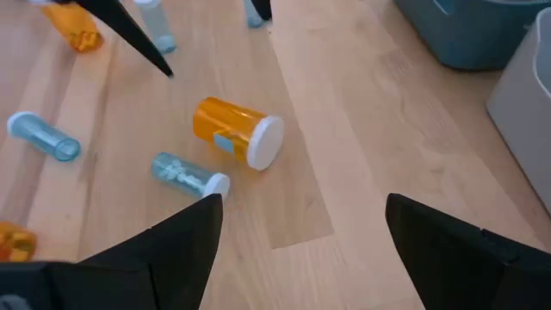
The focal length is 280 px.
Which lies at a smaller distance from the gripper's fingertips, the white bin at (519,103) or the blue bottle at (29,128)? white bin
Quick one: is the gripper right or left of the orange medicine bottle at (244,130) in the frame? right
